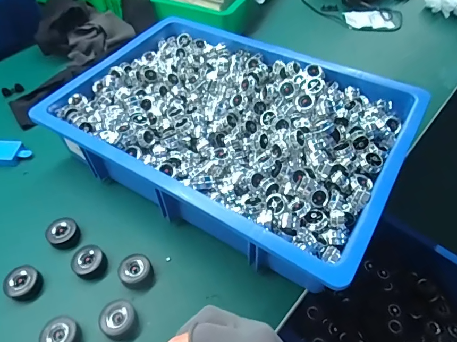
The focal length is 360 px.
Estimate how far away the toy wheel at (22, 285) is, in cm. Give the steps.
Edges: (3, 282), (43, 282)
Real size ≈ 4.6 cm
Size in the image = 43 - 3 = 40 px
Depth = focal length × real size / size in the image = 360 × 4.6 / 40 = 41.4 cm
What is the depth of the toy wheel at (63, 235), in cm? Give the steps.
Edges: (45, 233), (80, 233)
Real size ≈ 4.5 cm
Size in the image = 80 - 45 = 35 px
Depth = focal length × real size / size in the image = 360 × 4.5 / 35 = 46.3 cm
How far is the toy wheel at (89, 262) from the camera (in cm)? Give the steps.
Edges: (70, 262), (107, 262)
Real size ≈ 4.4 cm
Size in the image = 107 - 70 = 37 px
Depth = focal length × real size / size in the image = 360 × 4.4 / 37 = 42.8 cm
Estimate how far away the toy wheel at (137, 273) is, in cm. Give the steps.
Edges: (136, 253), (136, 289)
Real size ≈ 4.2 cm
Size in the image = 289 - 253 = 36 px
Depth = focal length × real size / size in the image = 360 × 4.2 / 36 = 42.0 cm
